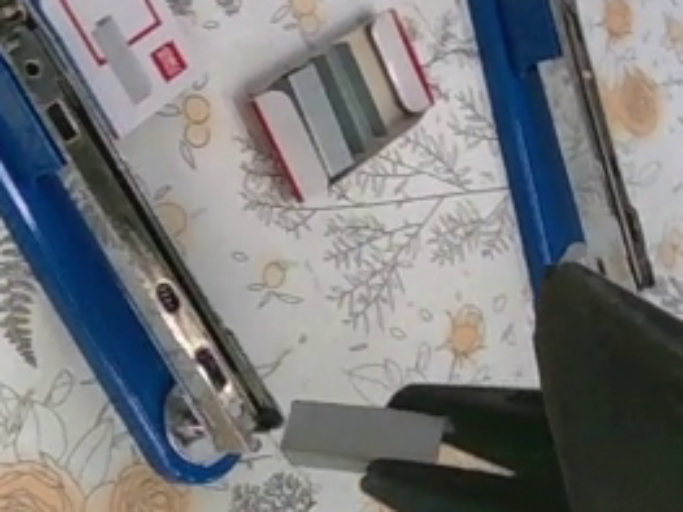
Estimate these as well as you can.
By my estimate, pixel column 37, row 341 is 302 millimetres from the camera.
Relative to the camera, pixel column 144, row 35 sits at a depth of 317 millimetres.
The camera is separated from pixel column 68, row 318 by 303 millimetres.
Pixel column 6, row 63 appears at a camera distance of 272 millimetres.
Checking pixel column 551, row 157 against pixel column 471, row 435, the one with less depth is pixel column 471, row 435.
Seen from the camera, pixel column 35, row 253 lies at a depth of 295 millimetres.
